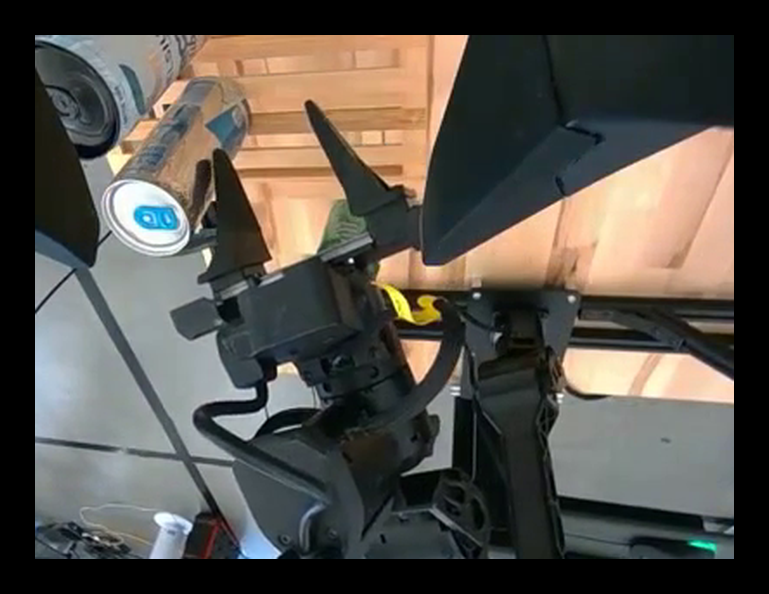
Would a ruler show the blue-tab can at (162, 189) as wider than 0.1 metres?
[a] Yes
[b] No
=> [b] No
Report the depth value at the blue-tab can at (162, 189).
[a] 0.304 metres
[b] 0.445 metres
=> [a] 0.304 metres
